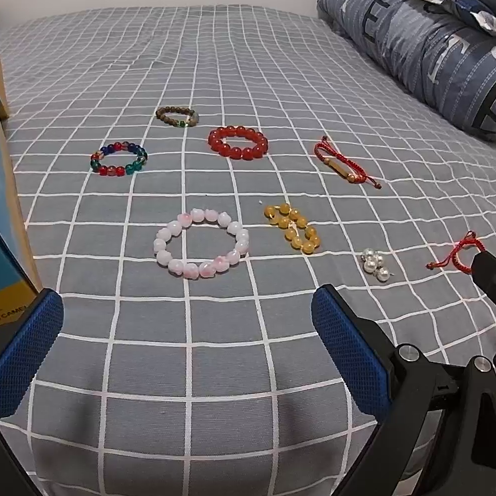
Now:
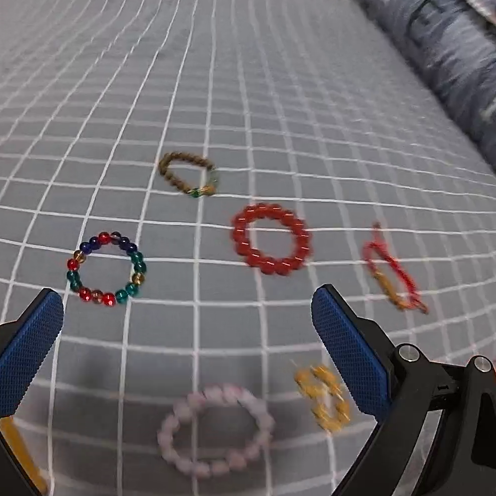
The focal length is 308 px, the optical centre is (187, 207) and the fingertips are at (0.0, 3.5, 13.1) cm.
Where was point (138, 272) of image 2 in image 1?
[142, 157]
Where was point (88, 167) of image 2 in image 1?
[105, 118]
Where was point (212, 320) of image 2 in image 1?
[195, 179]
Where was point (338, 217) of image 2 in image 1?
[293, 134]
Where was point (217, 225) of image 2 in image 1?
[198, 138]
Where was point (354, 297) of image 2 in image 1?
[308, 172]
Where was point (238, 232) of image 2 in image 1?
[213, 139]
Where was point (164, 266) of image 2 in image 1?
[160, 156]
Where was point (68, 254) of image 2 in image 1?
[91, 154]
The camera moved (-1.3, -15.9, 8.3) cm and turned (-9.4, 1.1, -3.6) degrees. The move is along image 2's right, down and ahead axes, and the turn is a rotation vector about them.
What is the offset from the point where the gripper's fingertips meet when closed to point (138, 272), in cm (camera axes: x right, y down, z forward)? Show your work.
Same point in image 1: (142, 157)
Lens distortion: small
Without the rotation = (142, 157) rotated by (9.4, -1.1, 3.6) degrees = (139, 100)
Disparity in y = 100 − 272 = -172 px
Pixels from centre = 100 − 207 = -107 px
Depth = (focal length × move down − pixels from centre × move ahead) / disparity = (308 × (-15.9) − (-107) × 8.3) / (-172) = (-4897.2 − (-888.1)) / (-172) = -4009.1 / (-172) = 23.3 cm
Right of the camera = (x − centre x) × depth / focal length = (138 − 187) × 23.3 / 308 = -3.7 cm
Down from the camera = (y − centre y) × depth / focal length = (272 − 207) × 23.3 / 308 = 4.9 cm
From the fingertips = (right, down, depth) − fingertips = (-3.7, 4.9, 23.3) − (0.0, 3.5, 13.1) = (-3.7, 1.4, 10.2) cm
Between the fingers? no
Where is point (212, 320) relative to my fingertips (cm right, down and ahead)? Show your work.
Same point in image 1: (195, 179)
Lens distortion: small
Without the rotation = (195, 179) rotated by (9.4, -1.1, 3.6) degrees = (193, 127)
Disparity in y = 127 − 320 = -193 px
Pixels from centre = 127 − 207 = -80 px
Depth = (focal length × move down − pixels from centre × move ahead) / disparity = (308 × (-15.9) − (-80) × 8.3) / (-193) = (-4897.2 − (-664)) / (-193) = -4233.2 / (-193) = 21.9 cm
Right of the camera ≈ 1.9 cm
Down from the camera ≈ 8.5 cm
From the fingertips = (right, down, depth) − fingertips = (1.9, 8.5, 21.9) − (0.0, 3.5, 13.1) = (1.9, 5.0, 8.8) cm
Between the fingers? no
